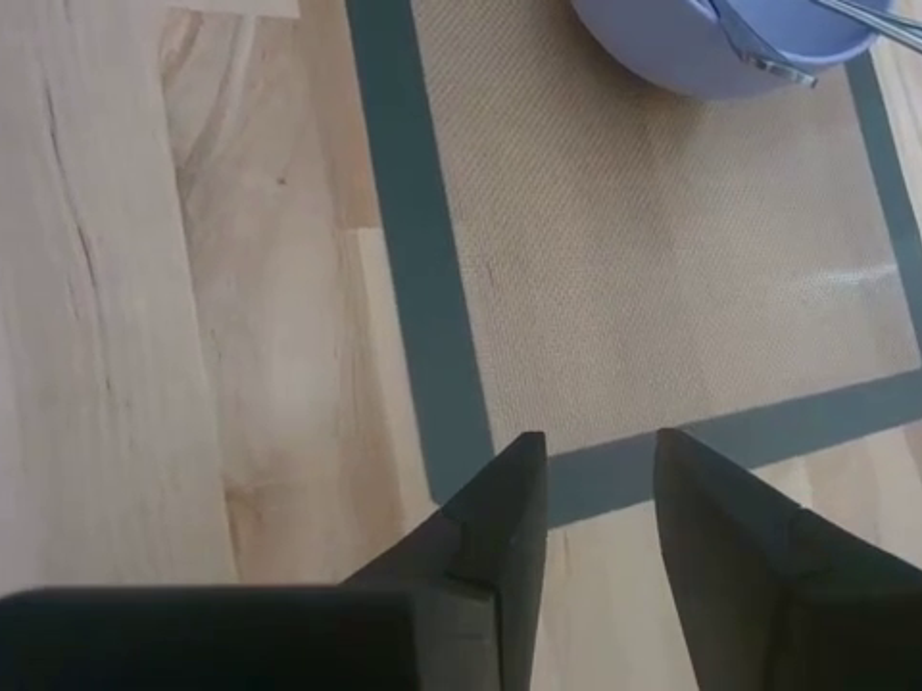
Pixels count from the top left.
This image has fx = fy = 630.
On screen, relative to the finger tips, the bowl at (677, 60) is higher.
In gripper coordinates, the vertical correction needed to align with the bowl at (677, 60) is 0.075 m up.
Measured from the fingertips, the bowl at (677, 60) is 0.173 m away.
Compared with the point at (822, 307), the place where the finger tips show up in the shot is lower.
